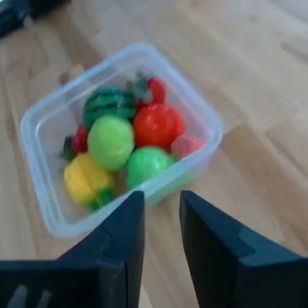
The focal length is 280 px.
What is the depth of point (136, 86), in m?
0.302
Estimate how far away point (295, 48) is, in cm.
33.2
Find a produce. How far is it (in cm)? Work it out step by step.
Location: (117, 141)
Edge pixels: (99, 165), (121, 118)
Size in the image = √((121 − 99)² + (165 − 118)²) = 52 px
True size ≈ 5.0 cm
Distance from the camera = focal length × true size / size in the image = 280 × 5.0 / 52 = 26.9 cm
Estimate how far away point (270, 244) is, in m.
0.065
